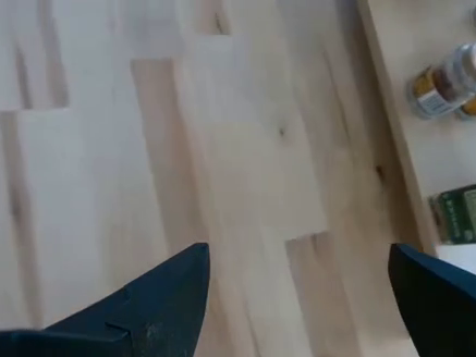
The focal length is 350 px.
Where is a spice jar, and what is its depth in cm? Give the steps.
Pixel: (451, 82)
Edges: (442, 62), (465, 101)
Size in pixels = sqrt((465 - 442)^2 + (101 - 62)^2) = 45 px
True size: about 3.5 cm
Depth = focal length * true size / size in pixels = 350 * 3.5 / 45 = 27.2 cm
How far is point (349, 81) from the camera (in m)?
0.338
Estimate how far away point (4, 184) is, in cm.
21.8
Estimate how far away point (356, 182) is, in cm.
31.7
